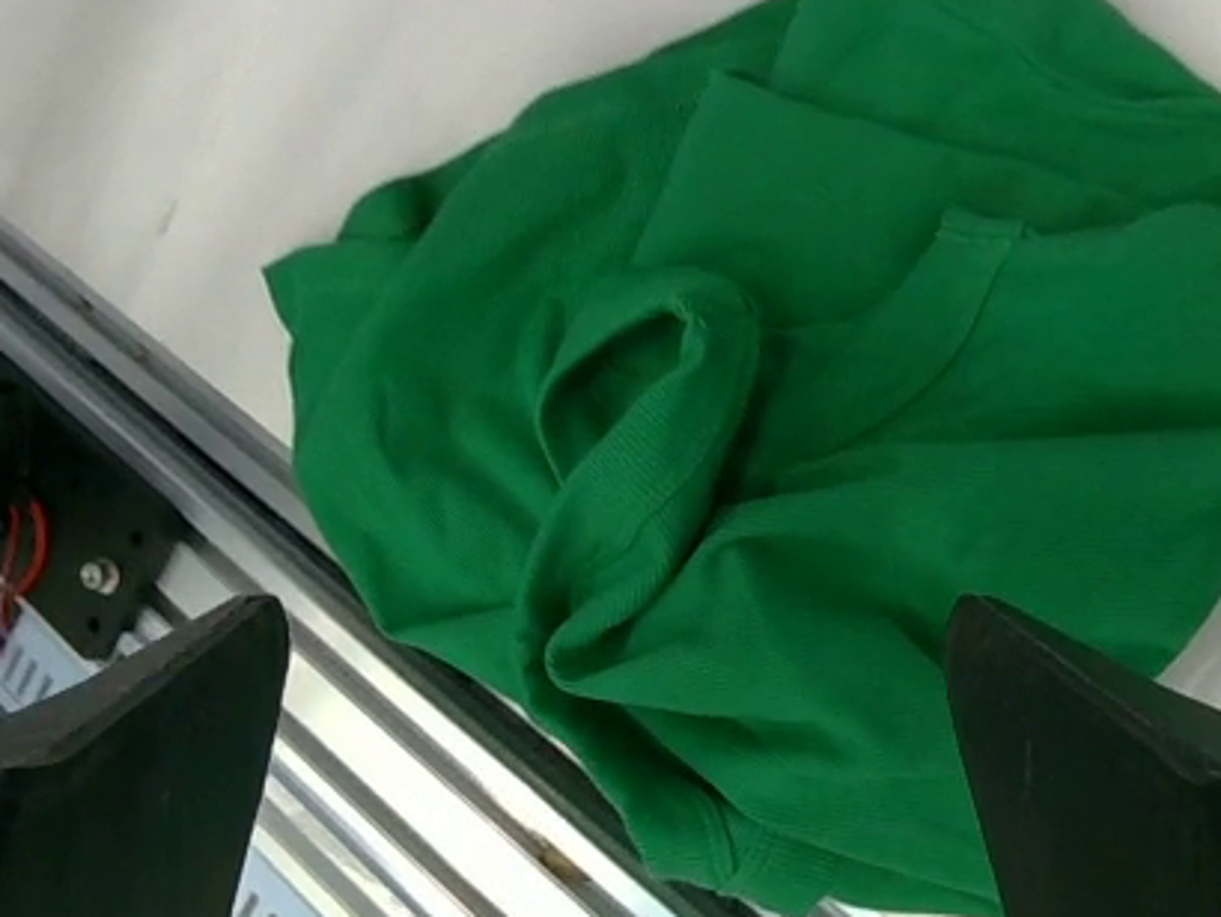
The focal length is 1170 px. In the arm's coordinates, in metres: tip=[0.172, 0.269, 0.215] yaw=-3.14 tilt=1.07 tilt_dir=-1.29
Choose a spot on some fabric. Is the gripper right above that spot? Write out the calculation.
Fabric: pixel (900, 296)
Where the gripper would land: (891, 629)
Gap right in the picture: about -0.001 m
Gap up in the picture: about 0.088 m
Picture right, in the arm's axes = (cos(yaw), sin(yaw)) = (cos(-3.14), sin(-3.14)) = (-1.000, -0.002)
Picture up, in the arm's axes = (-sin(yaw), cos(yaw)) = (0.002, -1.000)
Move = gap right * picture right + gap up * picture up = -0.001 * (-1.000, -0.002) + 0.088 * (0.002, -1.000) = (0.001, -0.088) m
Target = tip + move = (0.172, 0.269) + (0.001, -0.088) = (0.173, 0.181) m
Distance to move = sqrt(0.001^2 + (-0.088)^2) = 0.088 m
Lined up (within 0.02 m)? 0.088 >= 0.02, so no
